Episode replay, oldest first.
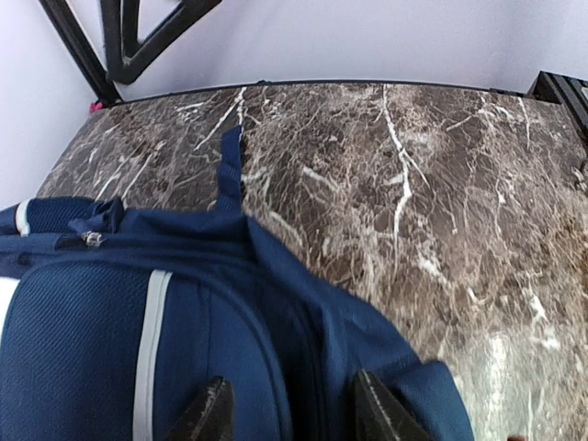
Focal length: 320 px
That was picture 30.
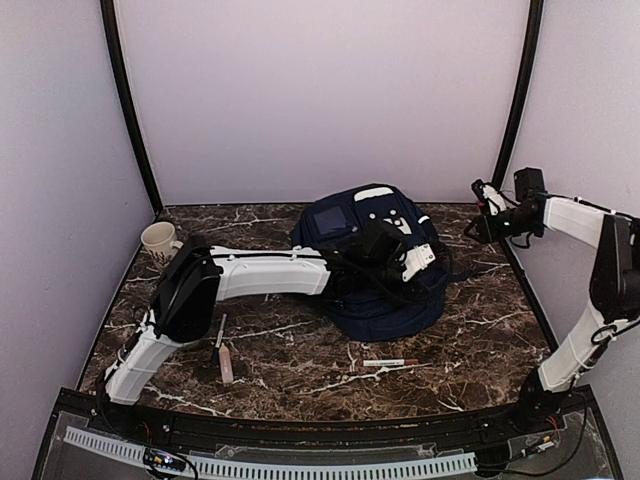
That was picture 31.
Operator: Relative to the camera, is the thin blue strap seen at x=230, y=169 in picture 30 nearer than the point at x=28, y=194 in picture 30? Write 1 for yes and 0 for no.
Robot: 1
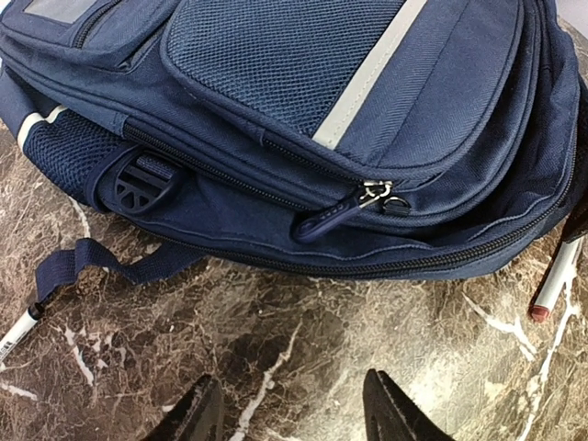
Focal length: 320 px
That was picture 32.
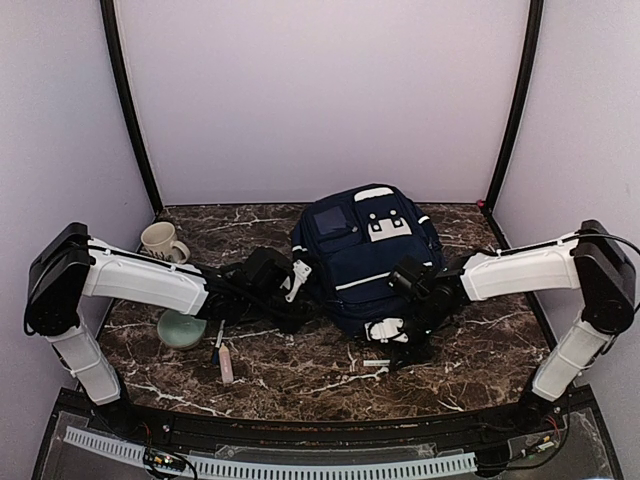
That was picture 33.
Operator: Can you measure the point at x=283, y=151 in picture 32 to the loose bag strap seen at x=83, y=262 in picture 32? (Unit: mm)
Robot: Approx. 119 mm.
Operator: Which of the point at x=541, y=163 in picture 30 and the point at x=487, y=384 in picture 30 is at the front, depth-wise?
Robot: The point at x=487, y=384 in picture 30.
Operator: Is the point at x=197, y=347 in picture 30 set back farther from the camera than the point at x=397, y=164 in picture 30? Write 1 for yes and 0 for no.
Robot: 0
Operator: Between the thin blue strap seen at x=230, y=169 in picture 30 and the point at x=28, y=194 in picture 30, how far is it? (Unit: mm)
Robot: Approx. 365 mm.
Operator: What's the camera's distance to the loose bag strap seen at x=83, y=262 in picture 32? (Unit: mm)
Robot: Approx. 143 mm.
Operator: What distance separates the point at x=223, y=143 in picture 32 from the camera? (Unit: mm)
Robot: Approx. 136 mm.
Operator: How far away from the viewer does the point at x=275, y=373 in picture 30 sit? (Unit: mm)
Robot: Approx. 106 mm.
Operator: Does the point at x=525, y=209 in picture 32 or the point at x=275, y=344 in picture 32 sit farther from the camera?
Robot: The point at x=275, y=344 in picture 32.
